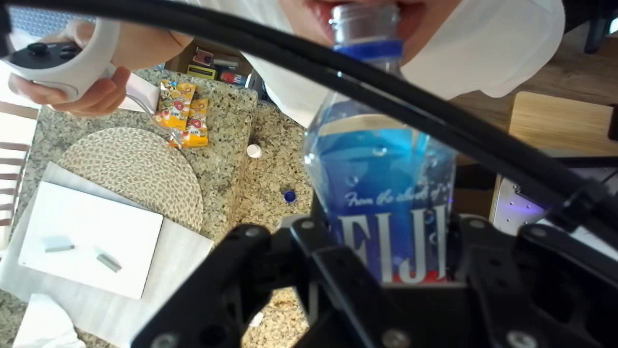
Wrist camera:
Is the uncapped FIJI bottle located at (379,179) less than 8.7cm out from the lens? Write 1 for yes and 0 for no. 0
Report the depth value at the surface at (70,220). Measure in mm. 805mm
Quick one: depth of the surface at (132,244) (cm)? 80cm
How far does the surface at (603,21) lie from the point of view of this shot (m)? 1.65m
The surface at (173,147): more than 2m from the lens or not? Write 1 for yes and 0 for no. 0
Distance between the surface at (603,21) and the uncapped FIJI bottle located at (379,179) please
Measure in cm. 215cm
